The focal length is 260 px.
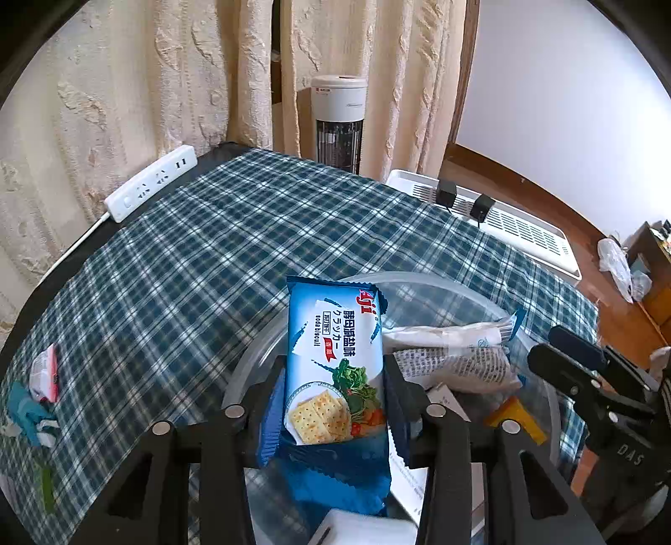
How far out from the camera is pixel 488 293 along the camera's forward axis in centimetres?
22.0

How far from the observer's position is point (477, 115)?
5.435ft

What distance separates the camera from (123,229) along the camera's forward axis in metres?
0.279

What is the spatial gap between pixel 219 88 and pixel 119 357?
460 mm

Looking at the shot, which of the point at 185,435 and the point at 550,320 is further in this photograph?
the point at 550,320

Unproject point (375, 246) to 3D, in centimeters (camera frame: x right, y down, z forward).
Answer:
(3.8, -4.7, 25.1)

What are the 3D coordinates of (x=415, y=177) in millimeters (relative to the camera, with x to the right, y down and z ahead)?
(198, -297, 589)

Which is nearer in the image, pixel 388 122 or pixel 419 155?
pixel 388 122

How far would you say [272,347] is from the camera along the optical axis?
150mm

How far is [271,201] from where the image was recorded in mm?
298

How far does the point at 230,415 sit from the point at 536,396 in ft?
0.744

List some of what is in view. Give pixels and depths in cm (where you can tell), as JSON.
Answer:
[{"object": "small red-white wrapper", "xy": [44, 373]}, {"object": "white power strip", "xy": [151, 189], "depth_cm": 32.4}, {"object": "tabletop", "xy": [218, 268], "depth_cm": 23.2}, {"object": "clear plastic bowl", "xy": [424, 281]}, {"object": "blue cracker packet", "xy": [336, 369], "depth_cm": 10.8}]

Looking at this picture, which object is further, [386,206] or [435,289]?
[386,206]

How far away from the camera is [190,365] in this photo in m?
0.174

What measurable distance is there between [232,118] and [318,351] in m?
0.498

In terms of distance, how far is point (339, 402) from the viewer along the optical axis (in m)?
0.101

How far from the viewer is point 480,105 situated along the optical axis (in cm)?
156.1

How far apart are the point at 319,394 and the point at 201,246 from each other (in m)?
0.227
